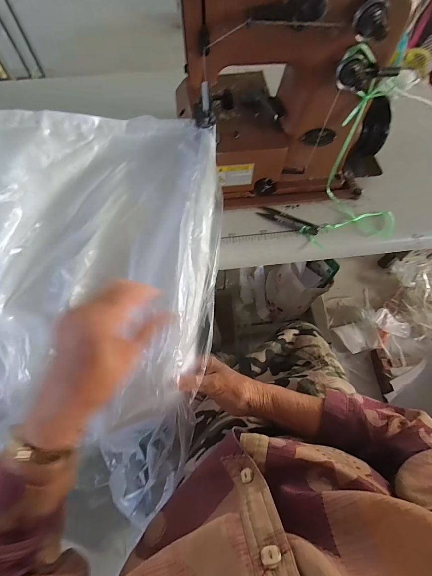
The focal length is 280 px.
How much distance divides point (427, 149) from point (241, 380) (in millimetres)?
652

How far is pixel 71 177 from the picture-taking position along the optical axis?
0.401 metres

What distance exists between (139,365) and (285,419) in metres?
0.201

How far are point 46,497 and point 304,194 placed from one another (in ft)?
1.691

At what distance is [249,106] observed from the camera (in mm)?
433

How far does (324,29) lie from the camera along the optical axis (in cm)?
29.8

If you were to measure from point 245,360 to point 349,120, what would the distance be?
1.457ft

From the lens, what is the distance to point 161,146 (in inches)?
16.13

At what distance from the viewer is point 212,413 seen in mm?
489

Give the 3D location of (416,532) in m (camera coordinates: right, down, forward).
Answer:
(0.136, 0.167, 0.192)

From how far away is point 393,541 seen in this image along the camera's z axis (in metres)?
0.195

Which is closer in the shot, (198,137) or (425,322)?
(198,137)

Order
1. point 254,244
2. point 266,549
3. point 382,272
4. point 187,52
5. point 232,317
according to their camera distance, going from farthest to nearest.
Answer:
point 382,272, point 232,317, point 254,244, point 187,52, point 266,549

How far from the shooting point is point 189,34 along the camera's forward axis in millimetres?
300

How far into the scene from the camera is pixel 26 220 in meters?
0.385

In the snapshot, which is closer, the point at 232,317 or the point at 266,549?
the point at 266,549

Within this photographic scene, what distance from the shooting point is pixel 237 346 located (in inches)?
42.91

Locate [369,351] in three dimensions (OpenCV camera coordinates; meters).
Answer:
(0.585, 0.242, 1.073)

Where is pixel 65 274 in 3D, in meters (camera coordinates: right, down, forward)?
(-0.203, -0.019, 0.381)

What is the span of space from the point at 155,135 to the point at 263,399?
403mm

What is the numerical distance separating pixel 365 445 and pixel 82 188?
49.9cm

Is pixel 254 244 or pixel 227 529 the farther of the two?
pixel 254 244

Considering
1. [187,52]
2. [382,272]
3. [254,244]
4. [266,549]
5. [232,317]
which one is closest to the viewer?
[266,549]
